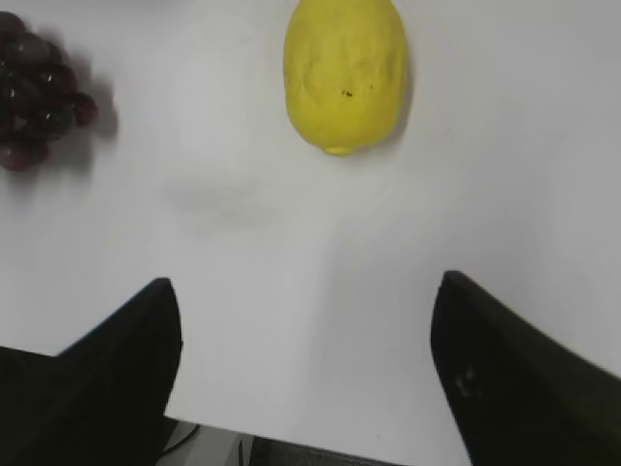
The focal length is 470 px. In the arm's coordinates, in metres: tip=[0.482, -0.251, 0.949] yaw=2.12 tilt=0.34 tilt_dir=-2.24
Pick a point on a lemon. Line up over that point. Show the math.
Lemon: pixel (345, 70)
Going straight down, the gripper lands at: (337, 225)
Gap right in the picture ~ 0.007 m
Gap up in the picture ~ 0.082 m
Picture right, in the arm's axes = (cos(yaw), sin(yaw)) = (cos(2.12), sin(2.12)) = (-0.522, 0.853)
Picture up, in the arm's axes = (-sin(yaw), cos(yaw)) = (-0.853, -0.522)
Move = gap right * picture right + gap up * picture up = 0.007 * (-0.522, 0.853) + 0.082 * (-0.853, -0.522) = (-0.074, -0.037) m
Target = tip + move = (0.482, -0.251) + (-0.074, -0.037) = (0.408, -0.288) m
Distance to move = sqrt((-0.074)**2 + (-0.037)**2) = 0.083 m
Lined up before the move (within 0.02 m)? 0.083 >= 0.02, so no
